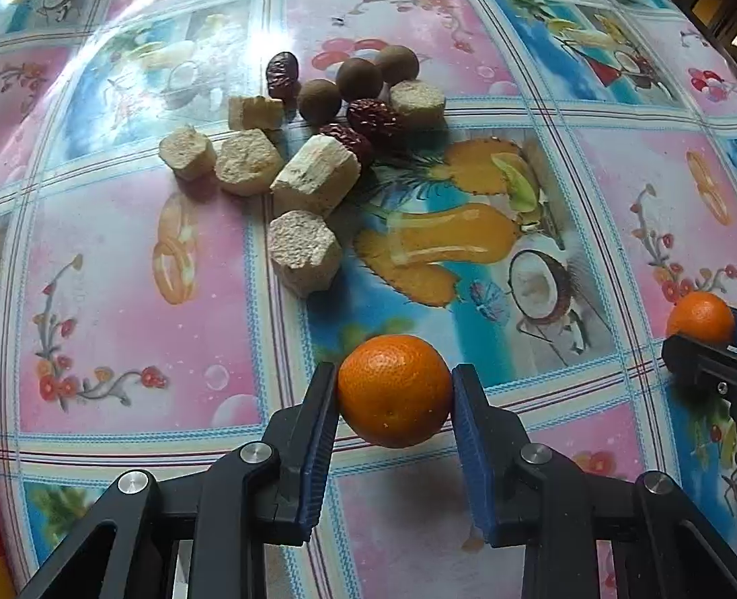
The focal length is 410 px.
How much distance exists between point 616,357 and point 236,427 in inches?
6.29

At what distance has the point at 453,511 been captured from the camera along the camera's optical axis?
137 millimetres

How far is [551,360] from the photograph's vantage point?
6.19 inches

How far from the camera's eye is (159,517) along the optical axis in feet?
0.22

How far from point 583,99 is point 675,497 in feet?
0.75

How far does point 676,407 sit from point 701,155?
17.4 cm

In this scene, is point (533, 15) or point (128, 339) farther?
point (533, 15)

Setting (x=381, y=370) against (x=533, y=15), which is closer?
(x=381, y=370)

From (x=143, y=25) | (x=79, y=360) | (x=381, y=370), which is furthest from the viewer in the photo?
(x=143, y=25)

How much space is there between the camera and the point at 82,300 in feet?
0.52

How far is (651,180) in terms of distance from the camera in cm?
18.9

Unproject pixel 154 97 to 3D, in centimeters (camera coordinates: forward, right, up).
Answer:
(19.3, -12.4, 11.3)

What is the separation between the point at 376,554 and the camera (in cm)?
13.1

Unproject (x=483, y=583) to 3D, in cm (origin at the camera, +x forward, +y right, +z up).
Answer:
(12.8, 4.2, -11.0)

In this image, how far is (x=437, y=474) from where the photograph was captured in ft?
0.47

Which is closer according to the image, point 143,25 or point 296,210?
point 296,210

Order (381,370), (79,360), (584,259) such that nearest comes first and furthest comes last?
(381,370)
(79,360)
(584,259)

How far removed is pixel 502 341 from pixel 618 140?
14.8 cm

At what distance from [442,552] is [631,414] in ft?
0.32

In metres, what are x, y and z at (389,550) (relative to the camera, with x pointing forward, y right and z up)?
(0.132, 0.006, -0.092)

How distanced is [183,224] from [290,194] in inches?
2.17

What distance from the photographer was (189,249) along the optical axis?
0.544 feet

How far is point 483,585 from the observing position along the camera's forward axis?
0.13 metres
